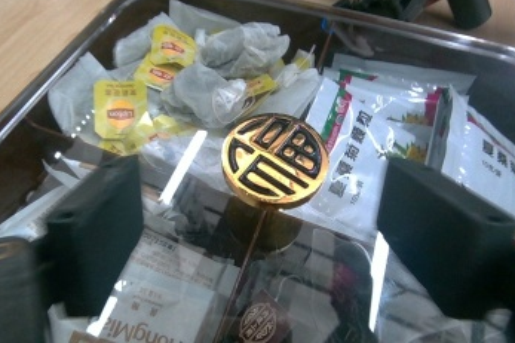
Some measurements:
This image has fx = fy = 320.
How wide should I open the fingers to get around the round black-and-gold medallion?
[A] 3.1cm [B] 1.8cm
[A]
